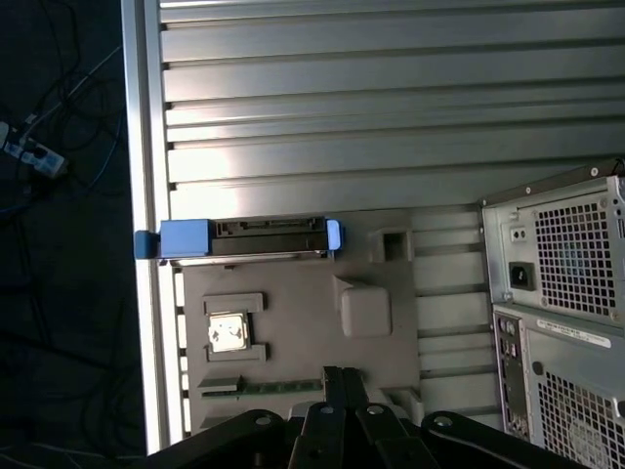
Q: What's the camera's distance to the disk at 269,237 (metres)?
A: Close to 0.219 m.
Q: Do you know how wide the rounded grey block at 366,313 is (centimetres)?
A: Something like 3.0 cm.
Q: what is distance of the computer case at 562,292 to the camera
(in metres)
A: Looks like 0.286 m.
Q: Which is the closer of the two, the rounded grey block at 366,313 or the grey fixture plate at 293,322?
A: The rounded grey block.
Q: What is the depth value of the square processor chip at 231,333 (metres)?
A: Roughly 0.349 m from the viewpoint.
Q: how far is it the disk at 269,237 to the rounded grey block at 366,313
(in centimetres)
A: Estimated: 7.2 cm.
